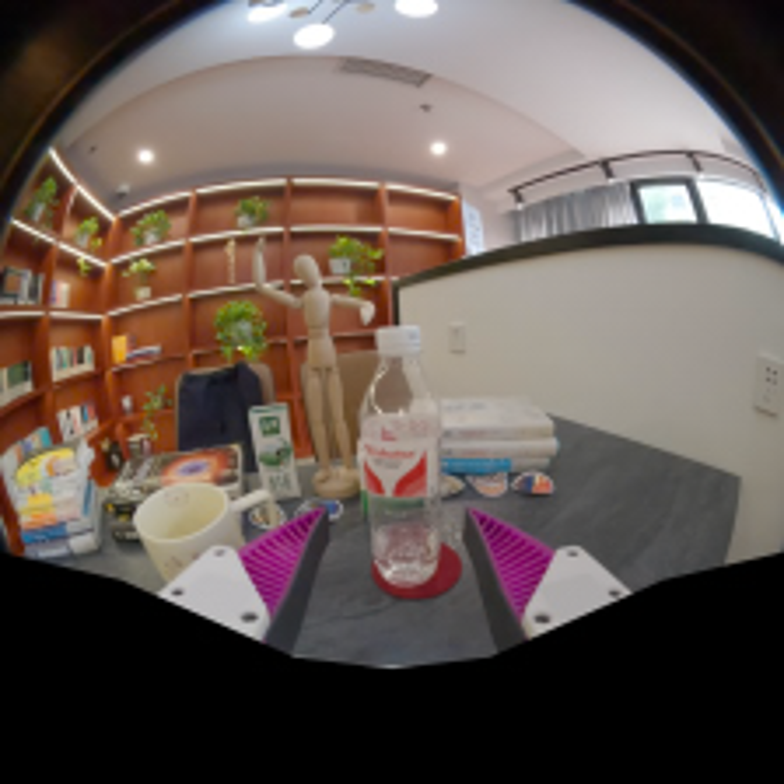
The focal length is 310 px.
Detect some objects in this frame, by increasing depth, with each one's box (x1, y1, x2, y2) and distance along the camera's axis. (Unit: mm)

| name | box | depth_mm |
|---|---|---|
| white mug | [133, 483, 273, 581] | 195 |
| clear plastic bottle | [357, 326, 441, 588] | 201 |
| red round coaster | [371, 542, 462, 598] | 254 |
| wooden mannequin figure | [252, 238, 374, 497] | 364 |
| green white box | [248, 402, 301, 500] | 371 |
| white wall socket | [448, 322, 466, 354] | 995 |
| chair | [301, 350, 378, 458] | 1056 |
| green potted plant | [234, 196, 270, 228] | 1834 |
| green potted plant | [140, 385, 172, 441] | 1875 |
| green potted plant | [214, 301, 266, 364] | 1945 |
| green potted plant | [329, 234, 385, 298] | 2161 |

